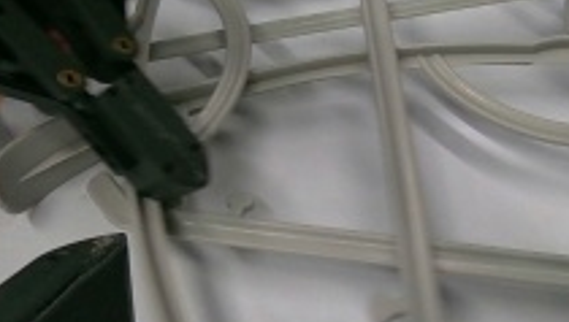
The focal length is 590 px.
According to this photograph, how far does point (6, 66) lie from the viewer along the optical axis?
17.2cm

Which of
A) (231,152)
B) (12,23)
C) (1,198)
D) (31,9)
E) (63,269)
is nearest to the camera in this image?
(63,269)

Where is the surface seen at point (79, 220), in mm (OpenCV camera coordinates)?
(-79, 24, 238)

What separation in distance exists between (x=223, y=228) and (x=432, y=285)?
76 mm

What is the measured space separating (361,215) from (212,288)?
60 mm

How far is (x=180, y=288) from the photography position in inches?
8.26

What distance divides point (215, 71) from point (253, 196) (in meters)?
0.075

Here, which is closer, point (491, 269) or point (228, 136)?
point (491, 269)

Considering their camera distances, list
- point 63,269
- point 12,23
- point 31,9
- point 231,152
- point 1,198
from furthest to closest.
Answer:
1. point 231,152
2. point 1,198
3. point 31,9
4. point 12,23
5. point 63,269

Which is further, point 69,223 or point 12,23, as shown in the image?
point 69,223

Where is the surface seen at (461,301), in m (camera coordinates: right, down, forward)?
(0.059, 0.046, 0.187)

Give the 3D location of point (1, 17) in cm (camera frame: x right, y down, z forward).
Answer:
(-7.5, -3.8, 17.0)

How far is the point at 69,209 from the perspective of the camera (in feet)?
0.793

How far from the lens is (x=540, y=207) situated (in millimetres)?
204

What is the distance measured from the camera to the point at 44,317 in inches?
2.58

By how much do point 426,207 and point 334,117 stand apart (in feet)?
0.194

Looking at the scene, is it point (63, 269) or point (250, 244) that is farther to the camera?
point (250, 244)

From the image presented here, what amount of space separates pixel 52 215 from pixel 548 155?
0.195 m

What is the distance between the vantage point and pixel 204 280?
210 millimetres

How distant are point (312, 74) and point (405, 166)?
0.060m

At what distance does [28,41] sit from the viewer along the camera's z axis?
0.564 feet

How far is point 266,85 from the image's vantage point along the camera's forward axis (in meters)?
0.257

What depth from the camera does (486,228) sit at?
0.665 feet
